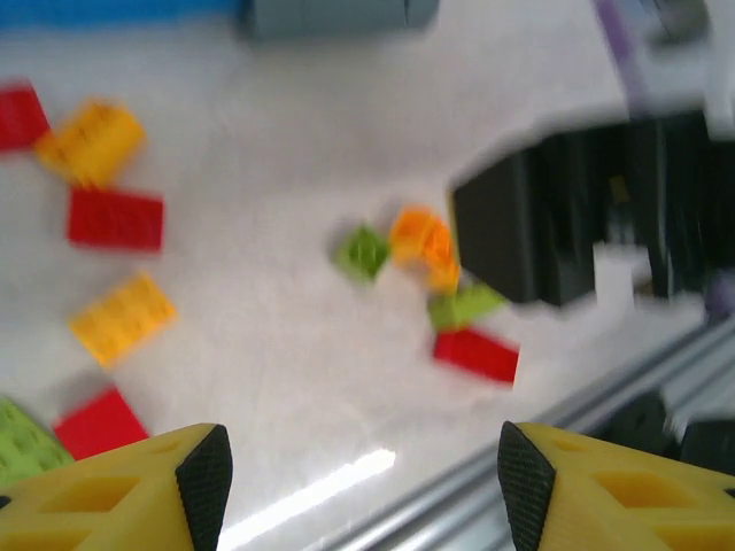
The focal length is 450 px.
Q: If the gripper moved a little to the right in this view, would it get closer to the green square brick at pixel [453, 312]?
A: yes
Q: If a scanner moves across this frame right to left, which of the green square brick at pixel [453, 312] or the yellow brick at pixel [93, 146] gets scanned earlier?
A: the green square brick
